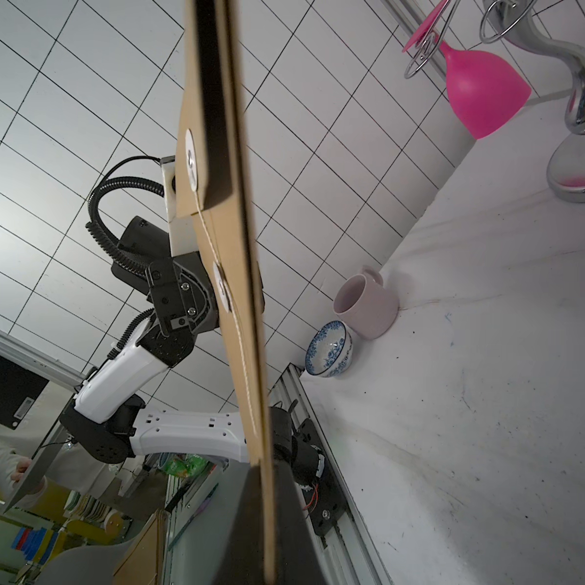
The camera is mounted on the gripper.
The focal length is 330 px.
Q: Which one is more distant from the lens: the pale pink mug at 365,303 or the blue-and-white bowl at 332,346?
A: blue-and-white bowl
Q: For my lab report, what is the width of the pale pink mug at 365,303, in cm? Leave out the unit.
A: 12.4
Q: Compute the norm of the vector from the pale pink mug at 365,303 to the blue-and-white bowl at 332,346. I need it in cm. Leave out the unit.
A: 14.1
